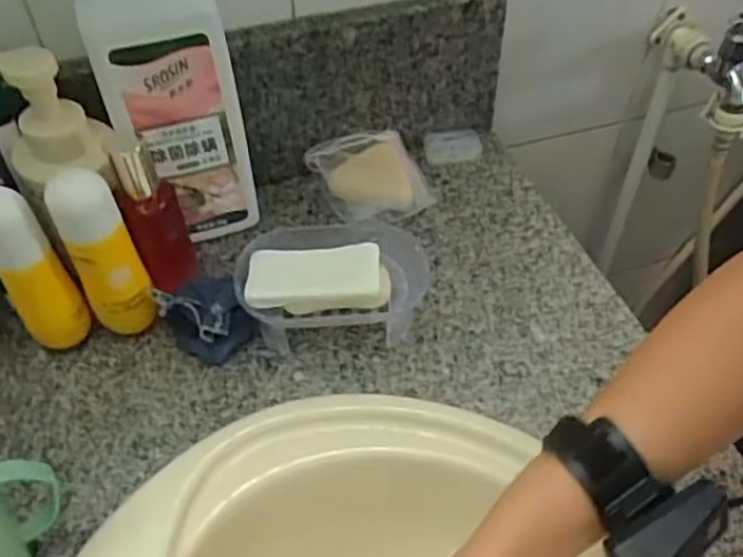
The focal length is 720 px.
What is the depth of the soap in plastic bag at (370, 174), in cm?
70.7
